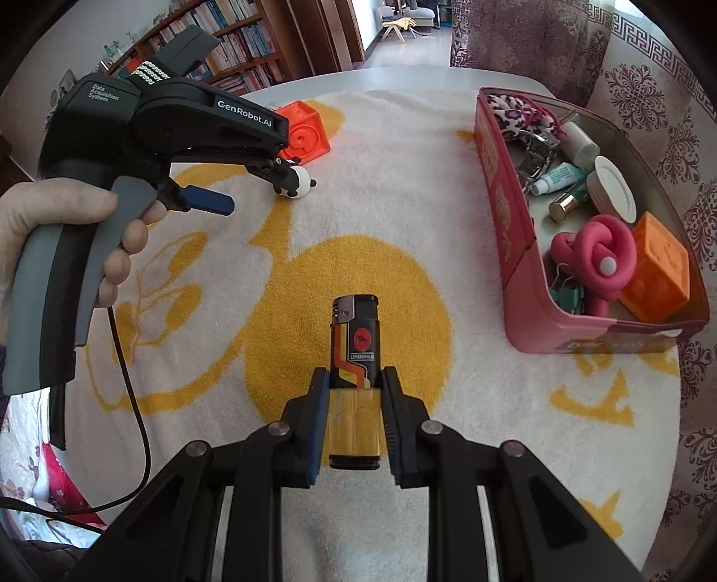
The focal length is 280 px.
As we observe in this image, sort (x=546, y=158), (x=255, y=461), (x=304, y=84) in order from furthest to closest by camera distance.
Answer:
(x=304, y=84)
(x=546, y=158)
(x=255, y=461)

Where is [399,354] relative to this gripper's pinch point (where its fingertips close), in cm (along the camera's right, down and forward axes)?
(2.6, -0.7, 3.2)

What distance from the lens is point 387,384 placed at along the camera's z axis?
10.4 centimetres

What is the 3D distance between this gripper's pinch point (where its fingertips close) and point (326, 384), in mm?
27

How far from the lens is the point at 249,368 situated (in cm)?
17.5

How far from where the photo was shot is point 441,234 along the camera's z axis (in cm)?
18.9

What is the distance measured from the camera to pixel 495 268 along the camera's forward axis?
170 mm

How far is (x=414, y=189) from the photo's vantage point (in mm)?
212

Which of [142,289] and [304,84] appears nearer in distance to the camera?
[142,289]

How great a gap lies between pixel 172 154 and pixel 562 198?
0.27 meters

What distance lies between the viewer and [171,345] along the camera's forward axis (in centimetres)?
19.6

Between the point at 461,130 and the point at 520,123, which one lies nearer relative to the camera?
the point at 520,123

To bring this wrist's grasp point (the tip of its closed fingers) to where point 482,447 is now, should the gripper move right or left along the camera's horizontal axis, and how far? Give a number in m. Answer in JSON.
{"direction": "right", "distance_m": 0.039}

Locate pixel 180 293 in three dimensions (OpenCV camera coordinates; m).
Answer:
(-0.159, -0.012, 0.218)

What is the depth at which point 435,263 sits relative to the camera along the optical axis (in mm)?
181

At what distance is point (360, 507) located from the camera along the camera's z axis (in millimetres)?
126

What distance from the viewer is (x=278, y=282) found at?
0.20m

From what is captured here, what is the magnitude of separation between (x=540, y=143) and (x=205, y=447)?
0.28m

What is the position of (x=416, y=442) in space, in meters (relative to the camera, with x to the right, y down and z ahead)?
(0.019, 0.042, 0.075)

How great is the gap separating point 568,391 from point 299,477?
0.16m

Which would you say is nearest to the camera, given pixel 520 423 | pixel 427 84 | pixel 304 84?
pixel 520 423

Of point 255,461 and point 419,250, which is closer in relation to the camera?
point 255,461

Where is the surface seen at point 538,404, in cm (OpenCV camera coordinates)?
(11.1, 5.9, 13.0)

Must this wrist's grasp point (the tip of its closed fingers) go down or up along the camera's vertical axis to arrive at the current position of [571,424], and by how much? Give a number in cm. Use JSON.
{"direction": "down", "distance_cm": 3.7}

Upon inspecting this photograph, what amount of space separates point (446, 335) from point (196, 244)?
9.56 inches

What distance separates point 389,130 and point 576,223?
0.21 metres

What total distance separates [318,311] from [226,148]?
0.12m
